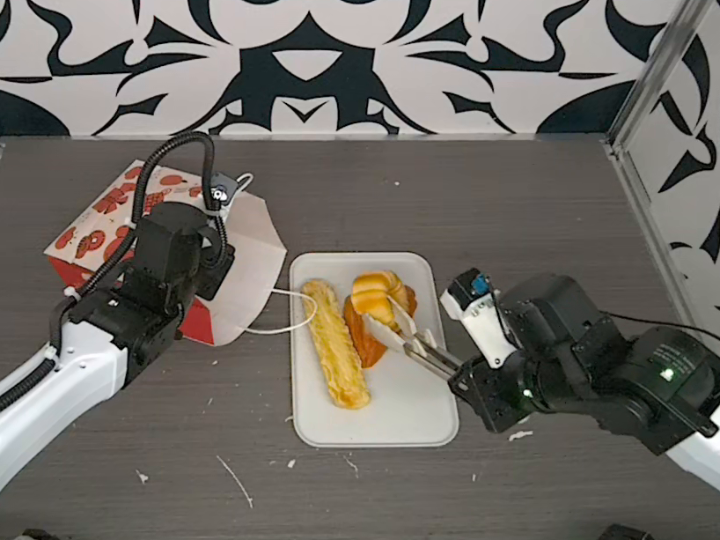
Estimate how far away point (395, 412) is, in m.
0.89
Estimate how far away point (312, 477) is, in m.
0.85
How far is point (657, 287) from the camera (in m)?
1.05
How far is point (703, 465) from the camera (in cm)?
46.8
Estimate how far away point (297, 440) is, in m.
0.87
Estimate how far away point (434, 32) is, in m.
1.11
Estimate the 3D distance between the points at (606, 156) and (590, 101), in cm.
10.7
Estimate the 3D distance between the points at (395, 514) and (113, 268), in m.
0.47
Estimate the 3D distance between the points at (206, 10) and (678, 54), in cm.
78.3
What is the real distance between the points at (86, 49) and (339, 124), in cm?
47.3
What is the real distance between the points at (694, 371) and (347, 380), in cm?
48.0
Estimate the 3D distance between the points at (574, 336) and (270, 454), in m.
0.47
